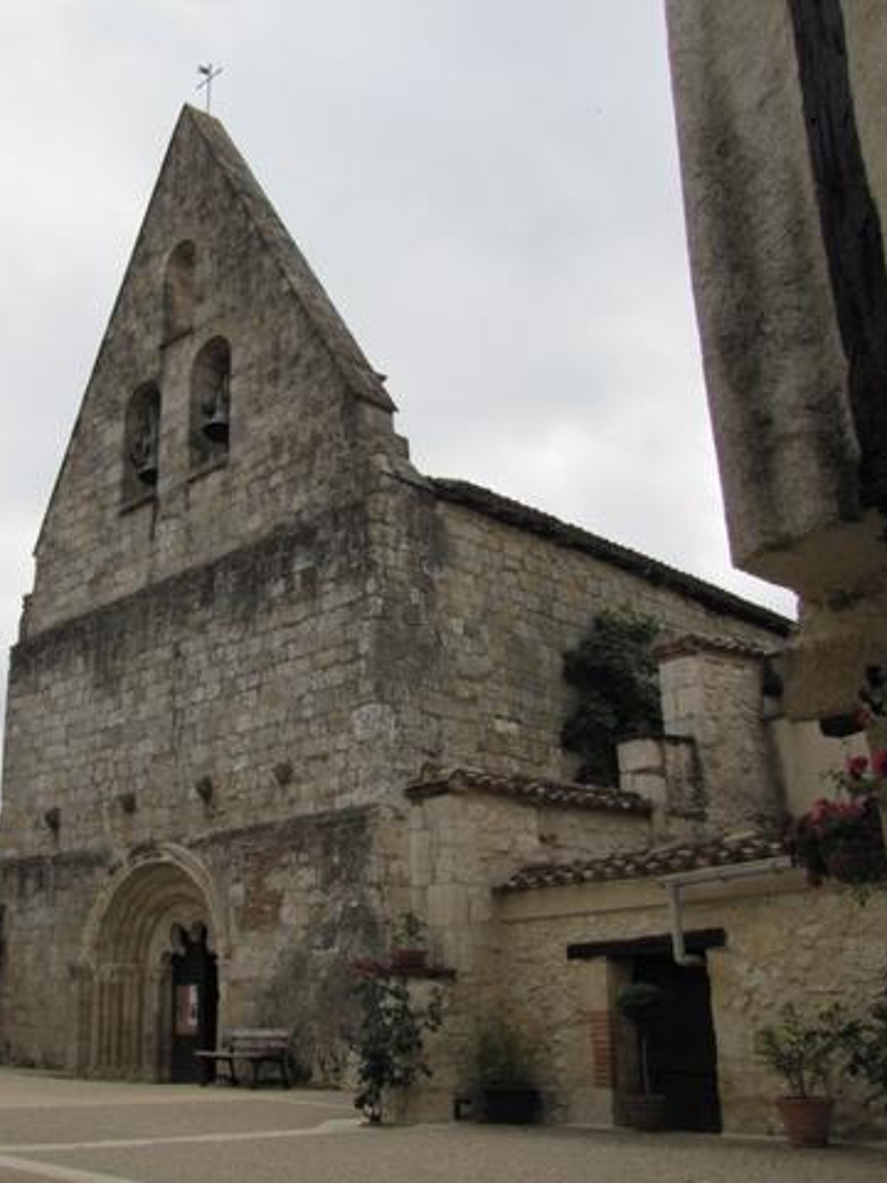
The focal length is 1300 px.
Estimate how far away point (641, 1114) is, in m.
8.758
